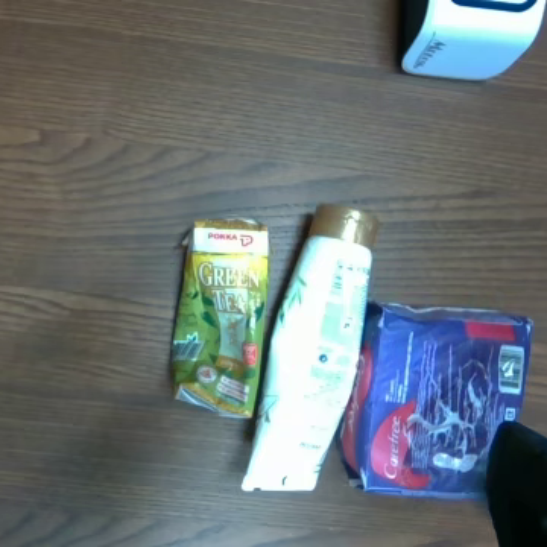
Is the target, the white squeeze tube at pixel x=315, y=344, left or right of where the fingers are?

right

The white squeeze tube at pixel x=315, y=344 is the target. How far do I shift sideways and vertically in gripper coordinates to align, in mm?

67 millimetres to the right, then 125 millimetres down

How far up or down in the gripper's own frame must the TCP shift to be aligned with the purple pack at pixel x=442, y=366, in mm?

131 millimetres down

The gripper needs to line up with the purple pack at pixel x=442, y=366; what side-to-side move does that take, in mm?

151 millimetres to the right

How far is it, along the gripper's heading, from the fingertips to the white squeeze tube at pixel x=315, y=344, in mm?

222 millimetres

